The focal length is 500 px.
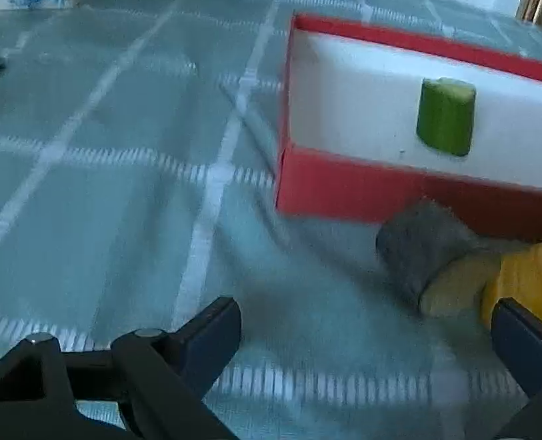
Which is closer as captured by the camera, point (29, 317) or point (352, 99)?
point (29, 317)

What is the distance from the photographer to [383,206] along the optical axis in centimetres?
21.2

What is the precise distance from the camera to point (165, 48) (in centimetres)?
33.9

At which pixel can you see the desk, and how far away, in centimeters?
(93,210), 20.5 centimeters

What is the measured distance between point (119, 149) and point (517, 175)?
22.4cm

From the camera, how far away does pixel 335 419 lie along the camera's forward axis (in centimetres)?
14.5

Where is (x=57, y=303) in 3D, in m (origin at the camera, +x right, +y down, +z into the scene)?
(-0.077, 0.030, 0.165)

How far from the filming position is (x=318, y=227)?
0.215 metres

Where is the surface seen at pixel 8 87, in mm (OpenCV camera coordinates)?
(-168, -78, 274)

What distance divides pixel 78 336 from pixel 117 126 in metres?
0.133

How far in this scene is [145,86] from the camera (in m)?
0.291

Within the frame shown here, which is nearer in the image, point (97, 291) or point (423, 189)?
point (97, 291)

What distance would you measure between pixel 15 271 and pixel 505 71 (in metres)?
0.364

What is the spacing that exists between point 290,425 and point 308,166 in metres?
0.102

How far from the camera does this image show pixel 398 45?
1.145ft

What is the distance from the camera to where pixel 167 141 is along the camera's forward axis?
25.1 cm

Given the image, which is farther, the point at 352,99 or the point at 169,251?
the point at 352,99

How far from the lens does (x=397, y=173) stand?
0.199 m

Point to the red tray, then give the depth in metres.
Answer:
(439, 190), 0.203 metres
